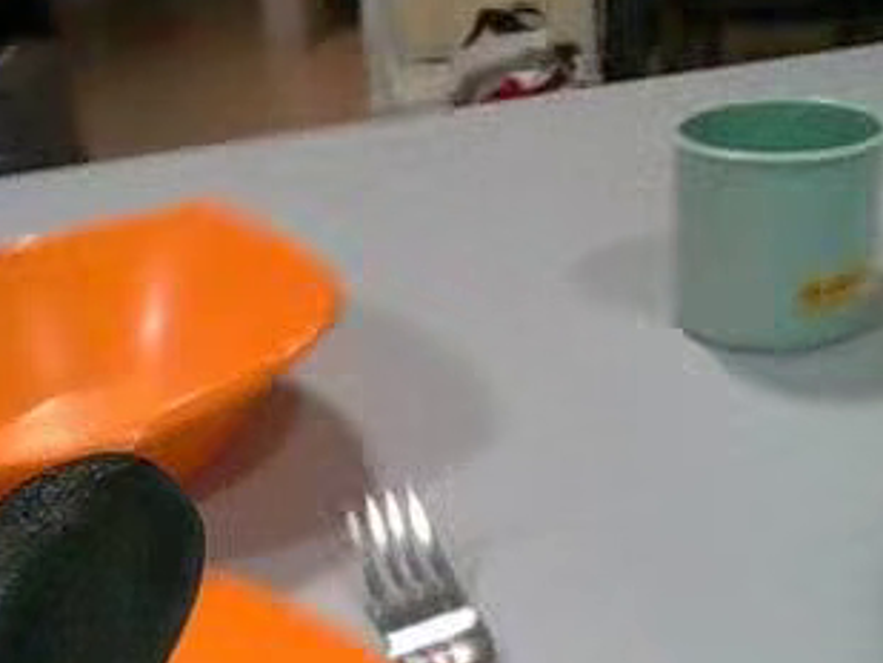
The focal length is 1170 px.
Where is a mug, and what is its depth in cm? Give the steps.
Position in the image: (781, 178)
Endpoints: (678, 223), (875, 227)
Size in pixels = √((875 - 678)² + (227 - 223)²) = 197 px
Real size ≈ 6.8 cm
Depth = focal length × real size / size in pixels = 1170 × 6.8 / 197 = 40.4 cm
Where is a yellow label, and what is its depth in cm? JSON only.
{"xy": [827, 292], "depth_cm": 41.0}
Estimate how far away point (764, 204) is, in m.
0.39
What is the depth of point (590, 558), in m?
0.33
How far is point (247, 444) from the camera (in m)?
0.40
